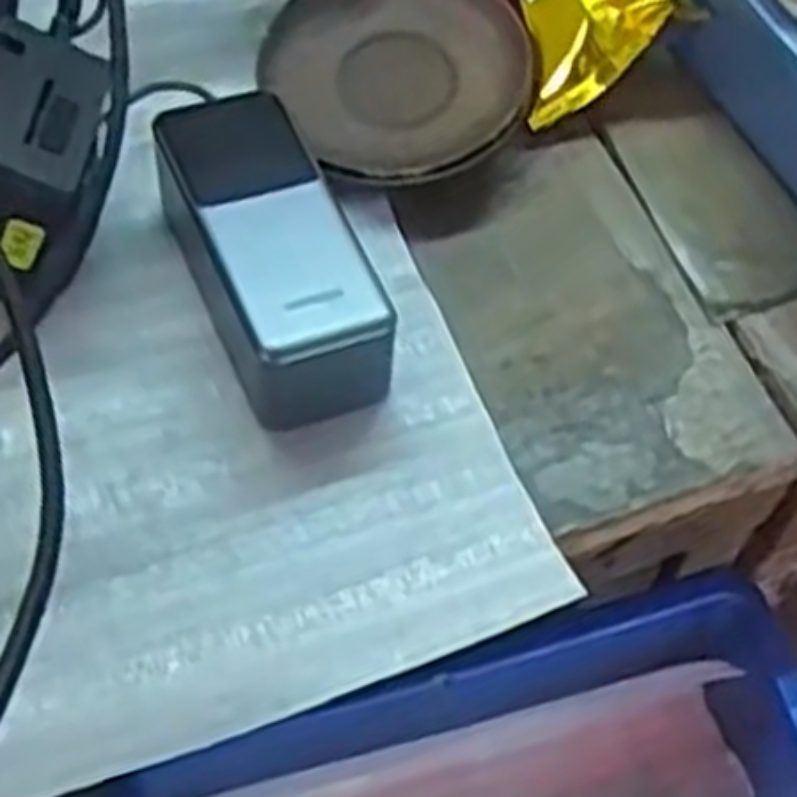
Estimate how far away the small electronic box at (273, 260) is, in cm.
53.7
